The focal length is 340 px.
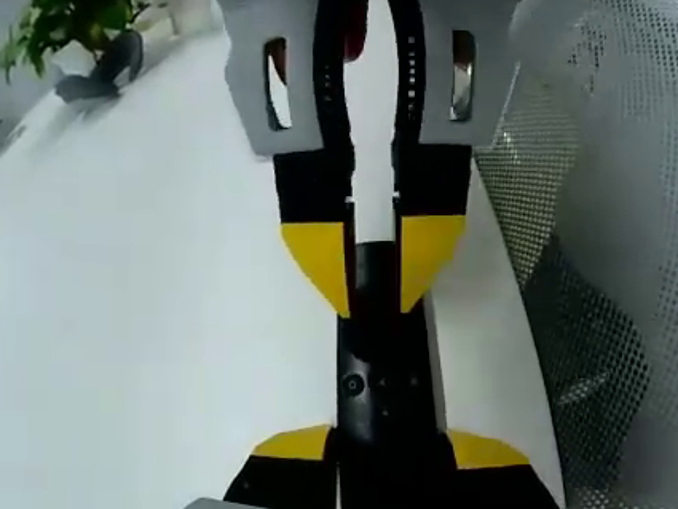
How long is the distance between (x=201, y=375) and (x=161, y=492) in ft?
0.222

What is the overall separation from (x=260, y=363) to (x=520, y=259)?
0.155 meters

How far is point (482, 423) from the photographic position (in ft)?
0.396

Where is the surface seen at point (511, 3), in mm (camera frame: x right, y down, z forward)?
(42, -68, 63)

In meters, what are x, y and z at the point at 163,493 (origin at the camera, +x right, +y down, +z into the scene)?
(-0.093, 0.114, 0.118)

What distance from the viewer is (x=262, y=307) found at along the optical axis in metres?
0.171

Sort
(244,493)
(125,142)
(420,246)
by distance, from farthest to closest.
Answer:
(125,142) → (420,246) → (244,493)

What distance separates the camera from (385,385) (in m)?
0.120

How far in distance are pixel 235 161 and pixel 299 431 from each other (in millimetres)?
203

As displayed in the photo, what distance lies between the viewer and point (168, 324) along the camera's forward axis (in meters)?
0.172

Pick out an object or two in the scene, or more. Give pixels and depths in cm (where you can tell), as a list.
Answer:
- black remote control [380, 426]: 11.1 cm
- potted plant [90, 5]
- white table [122, 331]: 17.3 cm

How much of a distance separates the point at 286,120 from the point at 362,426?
239 millimetres

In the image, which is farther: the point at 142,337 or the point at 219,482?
the point at 142,337

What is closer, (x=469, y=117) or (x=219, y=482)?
(x=469, y=117)

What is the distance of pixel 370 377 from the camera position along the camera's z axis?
12.3 centimetres

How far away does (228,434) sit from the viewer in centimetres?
13.5

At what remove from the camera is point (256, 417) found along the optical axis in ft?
0.455

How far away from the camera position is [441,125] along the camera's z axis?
3.65 inches
